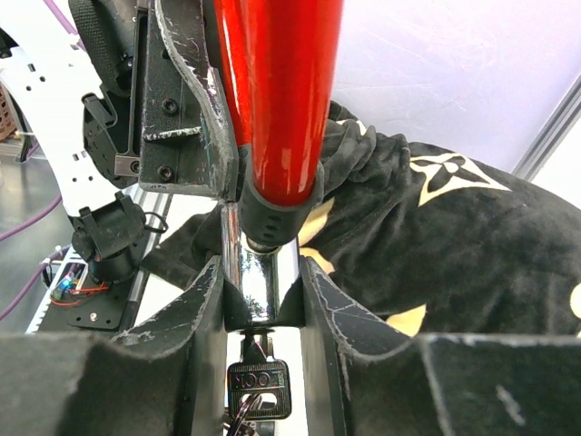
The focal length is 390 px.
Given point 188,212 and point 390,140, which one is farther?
point 188,212

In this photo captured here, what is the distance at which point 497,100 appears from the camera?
0.749m

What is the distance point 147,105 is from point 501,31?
692mm

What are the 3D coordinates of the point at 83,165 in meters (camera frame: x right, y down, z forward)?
(-0.247, -0.062, 0.455)

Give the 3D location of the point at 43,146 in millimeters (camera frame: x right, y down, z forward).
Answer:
(-287, -83, 438)

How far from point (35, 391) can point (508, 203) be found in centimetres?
57.0

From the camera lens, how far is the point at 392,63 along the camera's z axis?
697 mm

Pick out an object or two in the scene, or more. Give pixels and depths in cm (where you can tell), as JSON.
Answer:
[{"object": "black-headed key", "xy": [258, 390], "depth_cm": 10.9}, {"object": "red cable", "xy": [282, 82]}, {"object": "chrome lock cylinder", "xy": [258, 286], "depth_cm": 11.5}]

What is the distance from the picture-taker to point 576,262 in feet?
1.552

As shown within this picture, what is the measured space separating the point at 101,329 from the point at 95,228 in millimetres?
147

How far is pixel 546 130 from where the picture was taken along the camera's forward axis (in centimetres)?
78.7

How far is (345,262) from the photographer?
1.691ft

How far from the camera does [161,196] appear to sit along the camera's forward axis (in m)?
0.724

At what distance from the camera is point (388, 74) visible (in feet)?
2.333

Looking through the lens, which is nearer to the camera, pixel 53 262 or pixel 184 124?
pixel 184 124

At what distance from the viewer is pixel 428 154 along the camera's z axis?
57.9cm

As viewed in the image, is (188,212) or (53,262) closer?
(53,262)

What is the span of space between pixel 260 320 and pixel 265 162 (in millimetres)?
52
